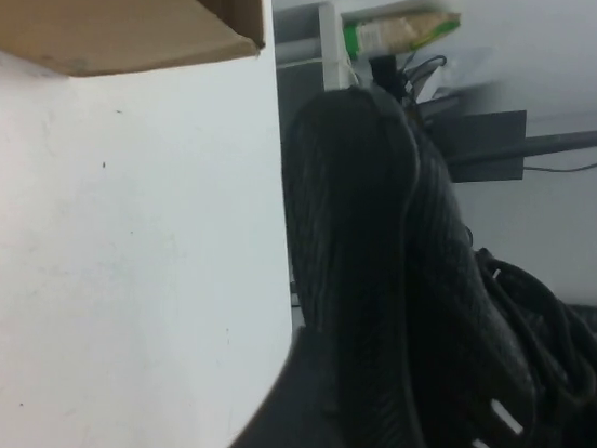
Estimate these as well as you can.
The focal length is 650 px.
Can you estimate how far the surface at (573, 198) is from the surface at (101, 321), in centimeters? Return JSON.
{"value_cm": 225.9}
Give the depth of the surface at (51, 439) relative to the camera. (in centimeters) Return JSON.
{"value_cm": 35.8}
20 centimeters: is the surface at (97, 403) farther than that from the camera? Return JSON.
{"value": true}
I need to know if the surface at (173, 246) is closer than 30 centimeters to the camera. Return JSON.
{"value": false}
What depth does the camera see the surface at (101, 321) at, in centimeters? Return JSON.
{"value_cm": 41.4}
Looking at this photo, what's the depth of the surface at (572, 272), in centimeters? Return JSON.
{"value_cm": 236.9}
